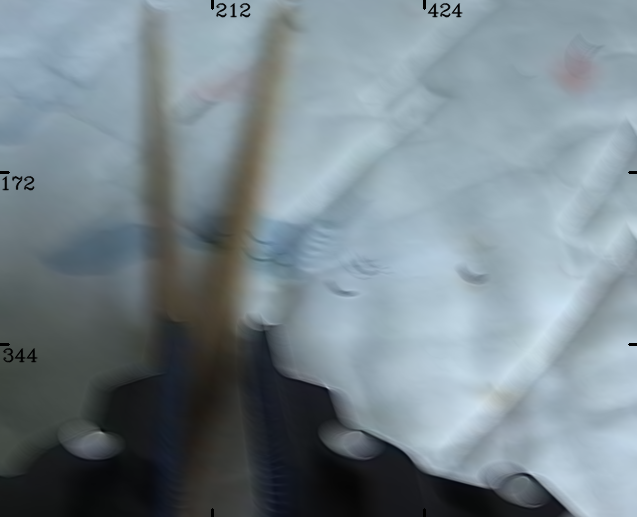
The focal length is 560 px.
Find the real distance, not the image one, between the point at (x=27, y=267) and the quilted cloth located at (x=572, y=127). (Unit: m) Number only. 0.177
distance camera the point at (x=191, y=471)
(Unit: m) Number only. 0.118
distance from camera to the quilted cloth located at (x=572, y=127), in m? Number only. 0.146
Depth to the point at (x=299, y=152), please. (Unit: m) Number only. 0.166
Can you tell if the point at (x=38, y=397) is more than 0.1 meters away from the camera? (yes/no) yes
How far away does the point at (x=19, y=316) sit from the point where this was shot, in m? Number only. 0.157
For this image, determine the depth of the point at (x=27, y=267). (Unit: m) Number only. 0.167
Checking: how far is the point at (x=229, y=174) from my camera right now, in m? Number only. 0.168
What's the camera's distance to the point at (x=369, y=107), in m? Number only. 0.169
